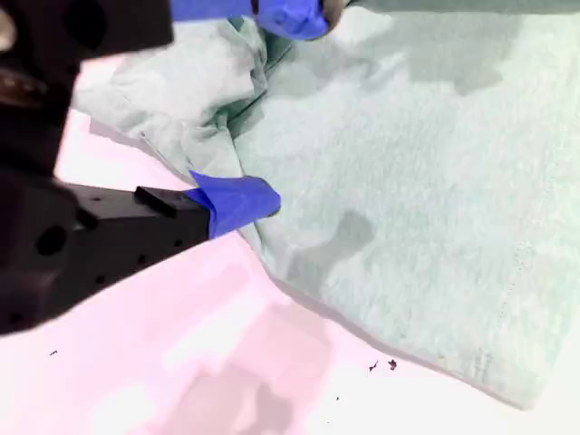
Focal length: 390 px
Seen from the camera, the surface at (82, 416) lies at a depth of 15.7 cm.
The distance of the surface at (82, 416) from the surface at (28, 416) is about 3.1 cm.
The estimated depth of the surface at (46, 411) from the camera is 16.4 cm.
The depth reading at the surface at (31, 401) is 17.0 cm.
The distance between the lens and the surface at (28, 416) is 16.7 cm.
